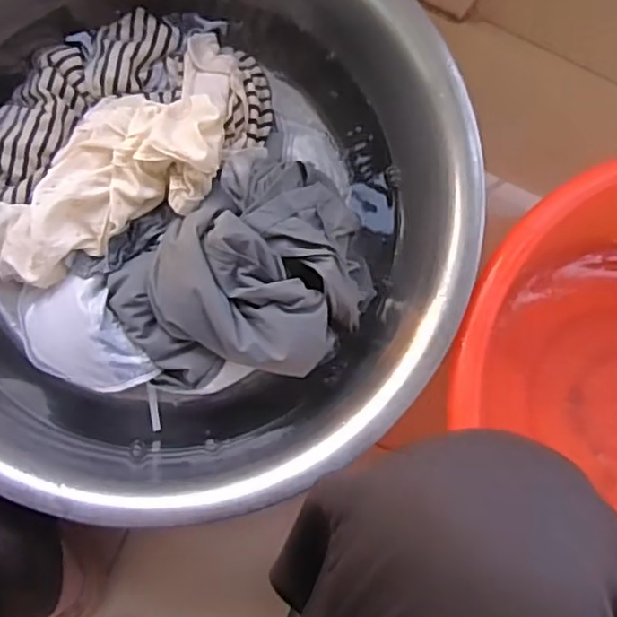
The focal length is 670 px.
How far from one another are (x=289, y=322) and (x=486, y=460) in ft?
1.050

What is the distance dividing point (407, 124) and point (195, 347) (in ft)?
0.987

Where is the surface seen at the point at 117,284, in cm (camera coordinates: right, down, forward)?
(-18.5, -2.3, 62.3)

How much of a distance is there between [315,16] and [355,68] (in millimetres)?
66

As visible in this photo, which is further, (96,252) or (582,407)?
(582,407)

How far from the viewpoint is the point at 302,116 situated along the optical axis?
725 mm

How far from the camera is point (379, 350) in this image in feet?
2.093

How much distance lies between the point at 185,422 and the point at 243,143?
0.289m

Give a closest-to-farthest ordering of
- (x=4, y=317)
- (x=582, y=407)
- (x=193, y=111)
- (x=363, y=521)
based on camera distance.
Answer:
(x=363, y=521), (x=193, y=111), (x=4, y=317), (x=582, y=407)

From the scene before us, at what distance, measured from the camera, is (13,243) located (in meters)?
0.612

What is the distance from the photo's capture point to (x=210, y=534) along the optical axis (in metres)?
0.727

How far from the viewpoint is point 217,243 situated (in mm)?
580

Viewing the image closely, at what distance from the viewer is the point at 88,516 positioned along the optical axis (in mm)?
532

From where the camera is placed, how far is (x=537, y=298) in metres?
0.773

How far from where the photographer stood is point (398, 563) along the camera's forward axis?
0.954 feet

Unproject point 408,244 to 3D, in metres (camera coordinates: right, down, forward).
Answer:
(0.097, -0.066, 0.682)

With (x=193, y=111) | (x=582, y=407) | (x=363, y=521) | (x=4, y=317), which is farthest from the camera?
(x=582, y=407)

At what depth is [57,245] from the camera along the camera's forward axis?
0.603 m

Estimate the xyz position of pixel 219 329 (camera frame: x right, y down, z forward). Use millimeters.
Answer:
(-81, 18, 587)

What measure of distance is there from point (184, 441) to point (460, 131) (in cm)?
40.3

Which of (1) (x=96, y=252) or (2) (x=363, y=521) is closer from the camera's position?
(2) (x=363, y=521)

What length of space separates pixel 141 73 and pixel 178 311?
260mm
